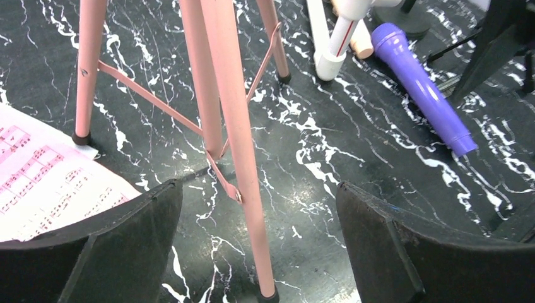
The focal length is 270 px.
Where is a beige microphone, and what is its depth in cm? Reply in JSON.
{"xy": [361, 45], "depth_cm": 43.3}
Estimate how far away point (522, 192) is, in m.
0.36
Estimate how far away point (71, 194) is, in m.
0.30
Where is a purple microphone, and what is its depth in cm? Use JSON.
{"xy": [388, 39], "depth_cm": 41.7}
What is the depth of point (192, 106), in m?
0.38
